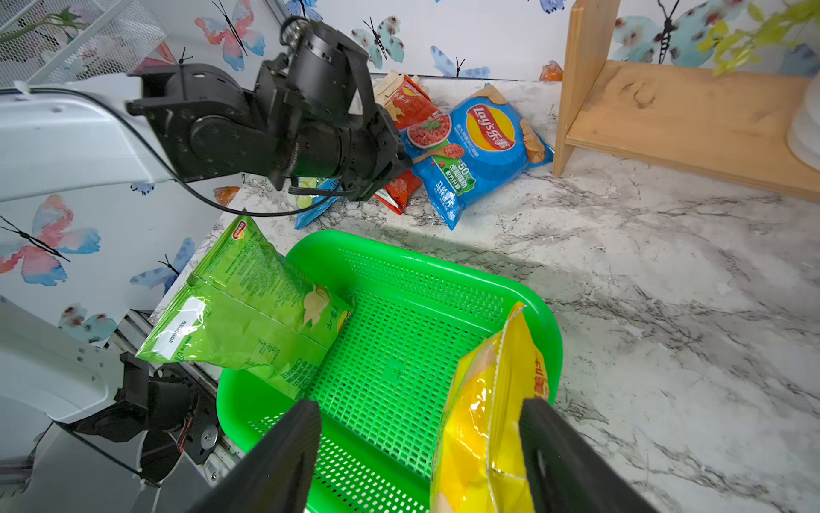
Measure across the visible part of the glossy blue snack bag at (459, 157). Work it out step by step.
Real span ≈ 17.7 cm
Edge pixels: (424, 182), (520, 116)
Apparent span = √((520 − 424)² + (182 − 116)²) = 116 px
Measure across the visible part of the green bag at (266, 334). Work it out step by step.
Real span ≈ 17.8 cm
Edge pixels: (186, 282), (317, 367)
Apparent span = √((317 − 186)² + (367 − 282)²) = 156 px
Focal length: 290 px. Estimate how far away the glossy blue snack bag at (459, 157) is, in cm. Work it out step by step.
Depth = focal length × real span ÷ apparent span = 290 × 17.7 ÷ 116 = 44.2 cm
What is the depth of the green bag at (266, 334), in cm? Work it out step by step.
Depth = focal length × real span ÷ apparent span = 290 × 17.8 ÷ 156 = 33.1 cm
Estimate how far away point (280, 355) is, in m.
0.339
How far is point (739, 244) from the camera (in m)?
0.342
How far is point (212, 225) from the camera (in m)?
0.727
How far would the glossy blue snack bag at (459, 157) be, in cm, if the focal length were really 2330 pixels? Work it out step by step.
Depth = focal length × real span ÷ apparent span = 2330 × 17.7 ÷ 116 = 355.5 cm
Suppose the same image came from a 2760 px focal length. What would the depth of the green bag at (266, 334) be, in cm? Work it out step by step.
Depth = focal length × real span ÷ apparent span = 2760 × 17.8 ÷ 156 = 314.9 cm
